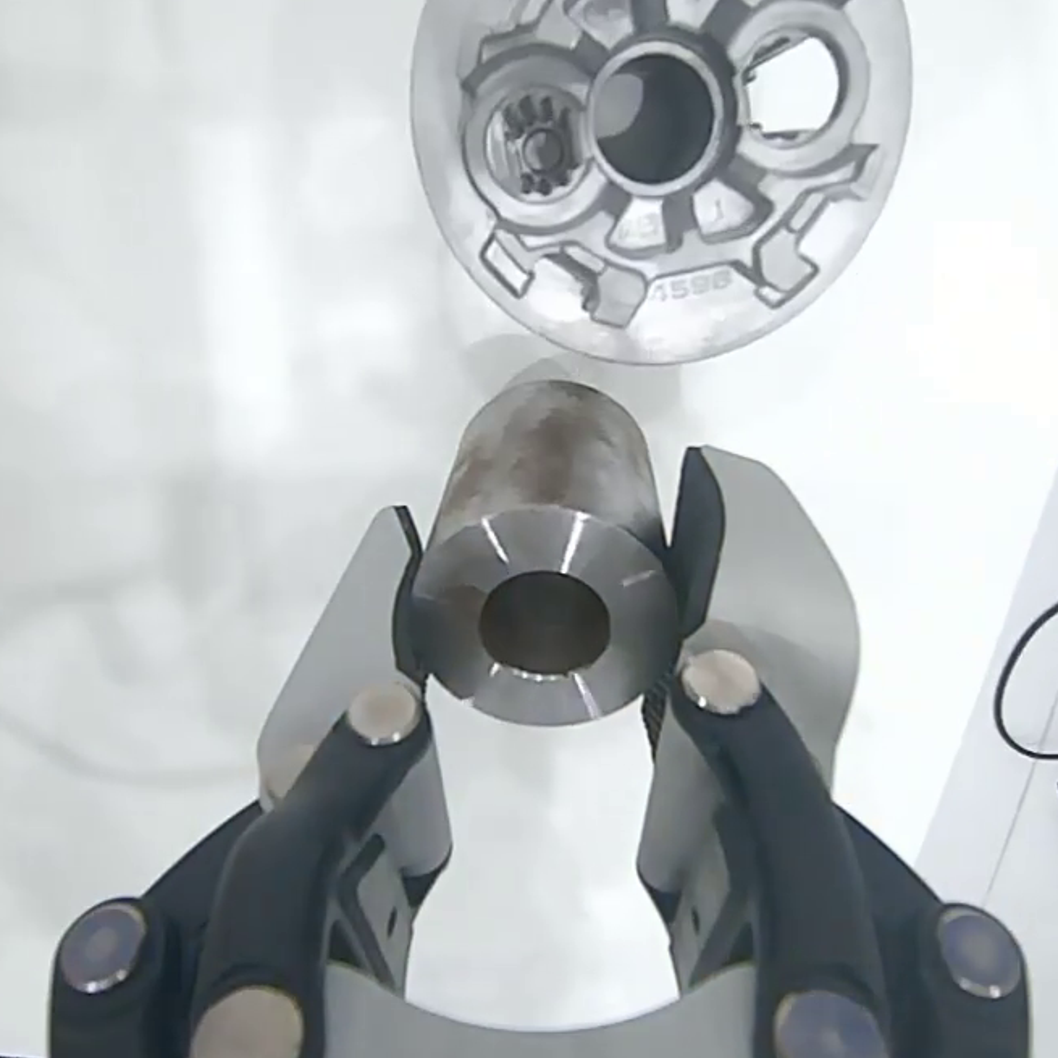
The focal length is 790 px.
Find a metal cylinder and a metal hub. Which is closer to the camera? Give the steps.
Metal cylinder: at (543, 601), depth ≈ 11.0 cm
Metal hub: at (658, 68), depth ≈ 8.9 cm
Compare the depths: 8.9 < 11.0
Closer: metal hub
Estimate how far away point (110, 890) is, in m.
0.212
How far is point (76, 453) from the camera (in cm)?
16.4
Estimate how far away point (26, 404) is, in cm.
15.9
